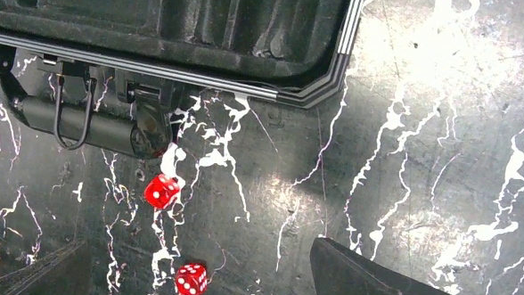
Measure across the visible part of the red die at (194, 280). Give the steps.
Real span ≈ 2.3 cm
Edge pixels: (176, 280), (208, 280)
Span in the image = 208 - 176 = 32 px
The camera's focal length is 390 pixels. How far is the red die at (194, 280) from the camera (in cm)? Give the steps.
Distance = focal length · real span / span in the image = 390 · 2.3 / 32 = 28.0 cm
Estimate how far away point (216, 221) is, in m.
0.268
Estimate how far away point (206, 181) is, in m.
0.263
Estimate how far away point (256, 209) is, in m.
0.256
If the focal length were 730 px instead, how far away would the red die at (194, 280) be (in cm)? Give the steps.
Distance = focal length · real span / span in the image = 730 · 2.3 / 32 = 52.5 cm
